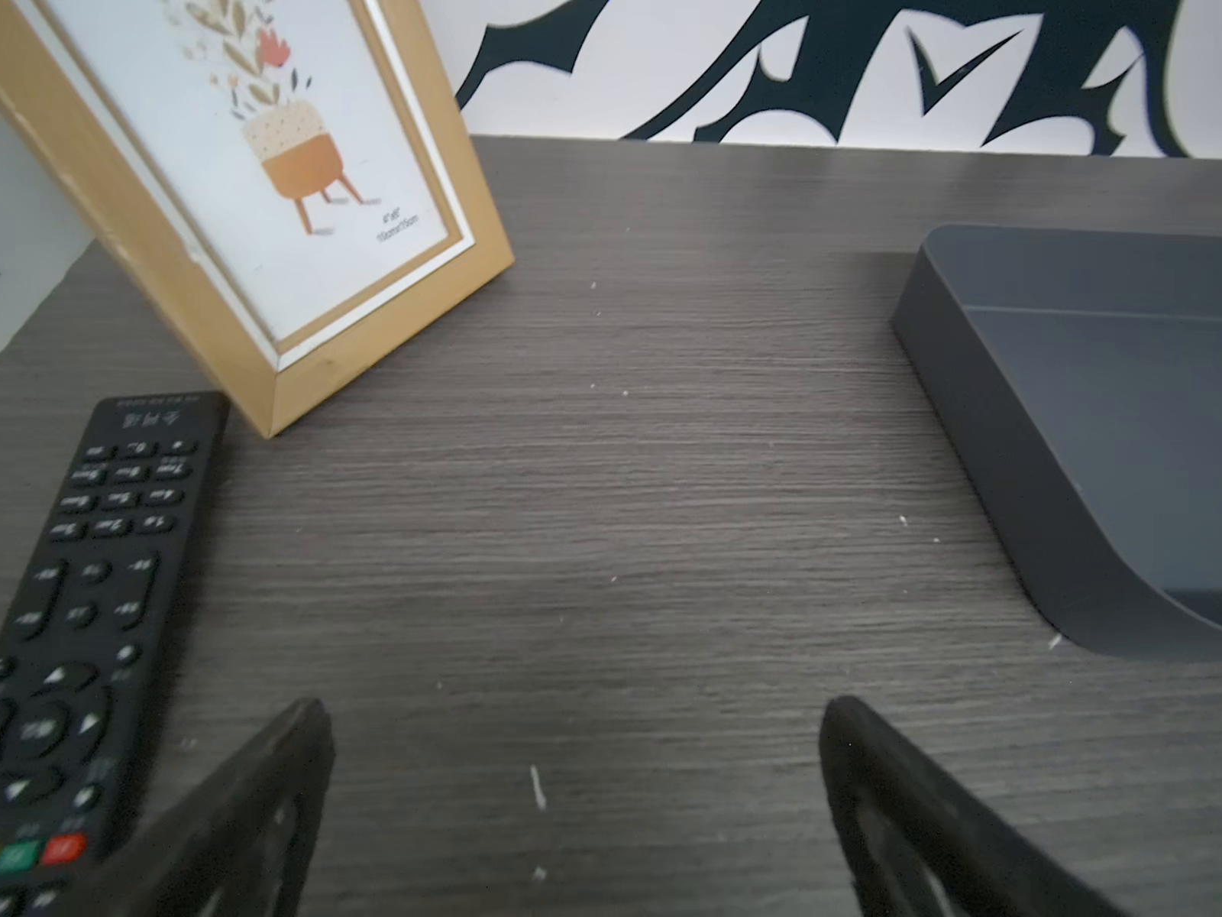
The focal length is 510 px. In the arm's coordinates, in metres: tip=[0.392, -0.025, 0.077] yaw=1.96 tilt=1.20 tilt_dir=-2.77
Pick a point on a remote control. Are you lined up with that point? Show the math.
Remote control: at (57, 635)
Going straight down, the gripper lands at: (557, 794)
Offset right in the picture: about -0.146 m
Offset up in the picture: about 0.034 m
Picture right, in the arm's axes = (cos(yaw), sin(yaw)) = (cos(1.96), sin(1.96)) = (-0.379, 0.925)
Picture up, in the arm's axes = (-sin(yaw), cos(yaw)) = (-0.925, -0.379)
Move = offset right * picture right + offset up * picture up = -0.146 * (-0.379, 0.925) + 0.034 * (-0.925, -0.379) = (0.024, -0.148) m
Target = tip + move = (0.392, -0.025) + (0.024, -0.148) = (0.416, -0.173) m
Distance to move = sqrt(0.024^2 + (-0.148)^2) = 0.150 m
Lined up (within 0.02 m)? 0.150 >= 0.02, so no
